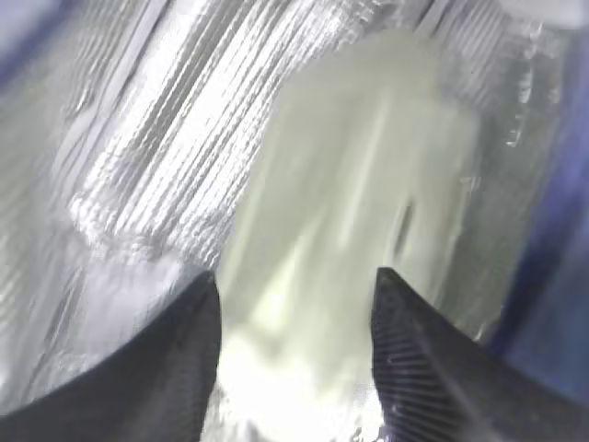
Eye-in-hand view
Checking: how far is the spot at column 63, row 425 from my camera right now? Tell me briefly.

In this image, the depth of the spot at column 63, row 425 is roughly 0.058 meters.

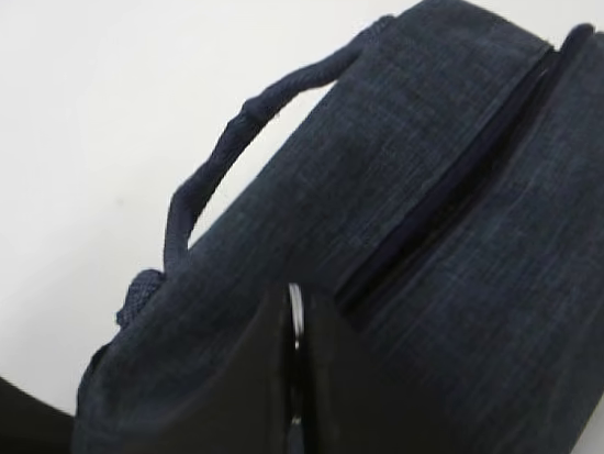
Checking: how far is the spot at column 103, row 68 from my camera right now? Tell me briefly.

In this image, the depth of the spot at column 103, row 68 is roughly 0.544 meters.

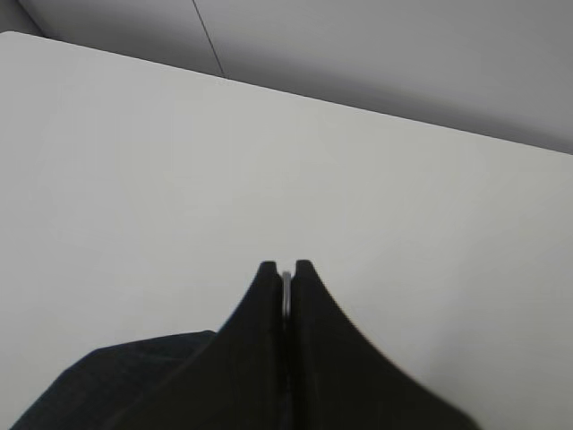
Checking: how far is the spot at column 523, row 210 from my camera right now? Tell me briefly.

In this image, the depth of the spot at column 523, row 210 is roughly 0.329 meters.

